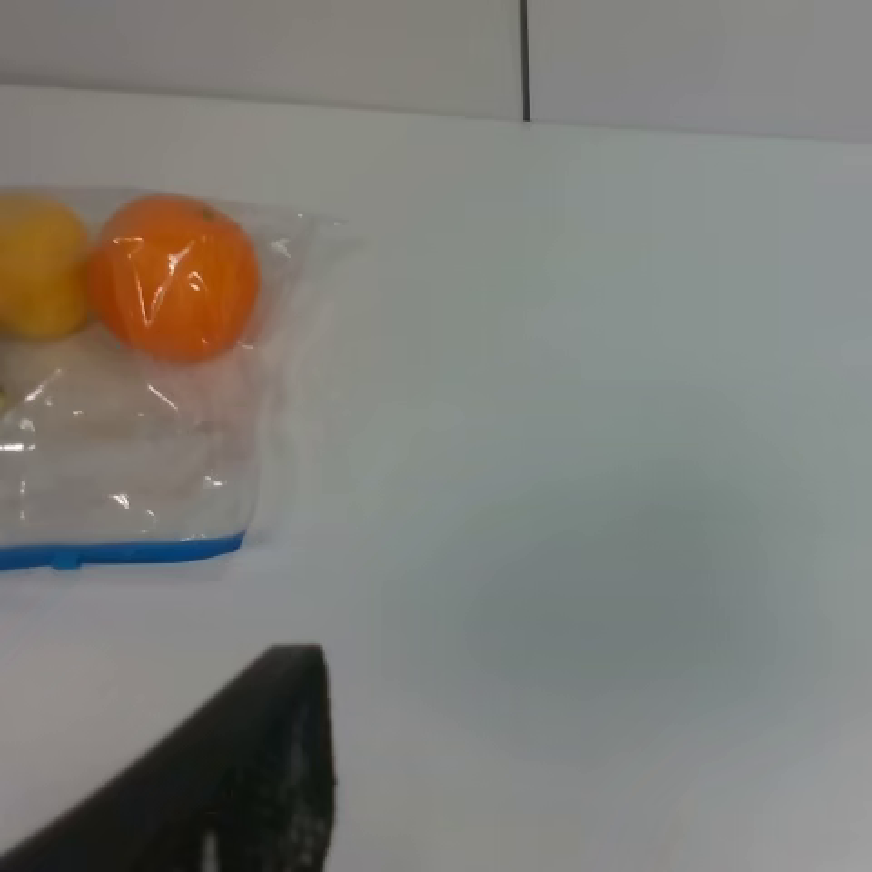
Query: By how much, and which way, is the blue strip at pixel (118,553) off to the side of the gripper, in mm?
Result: My estimate is 177 millimeters to the left.
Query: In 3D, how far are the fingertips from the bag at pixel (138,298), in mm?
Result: It's 430 millimeters.
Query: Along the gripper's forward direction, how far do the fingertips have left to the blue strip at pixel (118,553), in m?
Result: About 0.295 meters, forward only.
